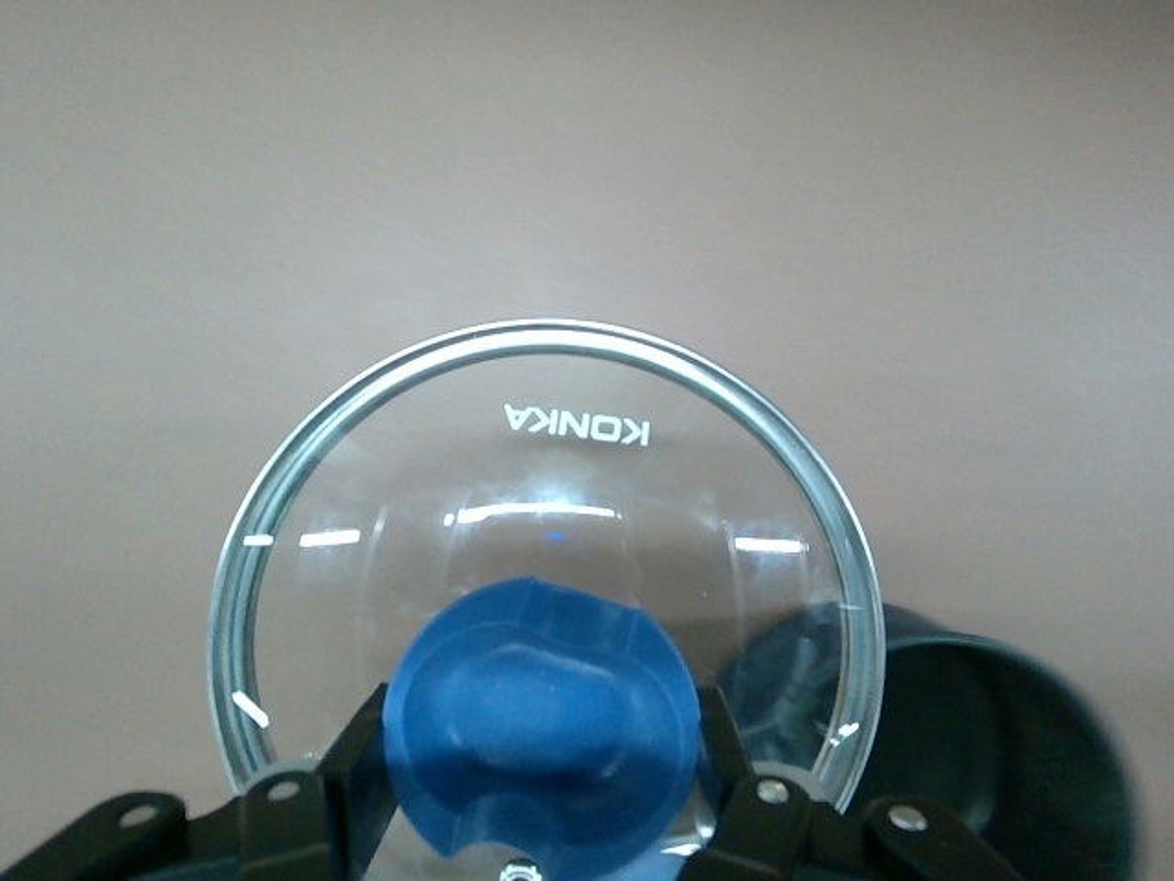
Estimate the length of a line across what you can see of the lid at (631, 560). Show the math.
Physical size ~ 17.1 cm
Edges: (225, 547), (872, 569)
Apparent size = sqrt((872 - 225)**2 + (569 - 547)**2) = 647 px
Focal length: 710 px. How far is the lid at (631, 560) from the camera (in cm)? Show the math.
Distance from the camera = focal length * physical size / apparent size = 710 * 17.1 / 647 = 18.8 cm
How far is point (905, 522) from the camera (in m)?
0.357
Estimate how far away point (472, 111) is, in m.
0.345
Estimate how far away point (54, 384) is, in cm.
33.7
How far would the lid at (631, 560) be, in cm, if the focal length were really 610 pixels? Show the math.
Distance from the camera = focal length * physical size / apparent size = 610 * 17.1 / 647 = 16.1 cm
